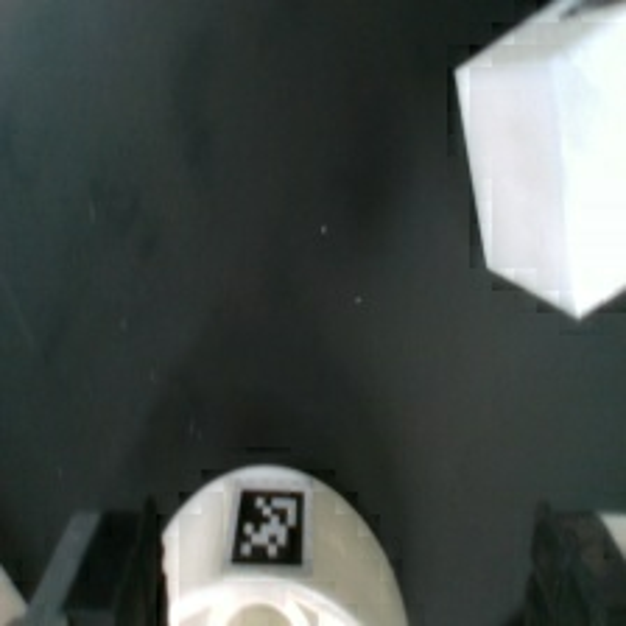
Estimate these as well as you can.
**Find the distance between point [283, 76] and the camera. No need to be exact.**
12 cm

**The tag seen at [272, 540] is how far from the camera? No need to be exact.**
13 cm

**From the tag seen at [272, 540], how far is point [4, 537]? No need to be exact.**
10 cm

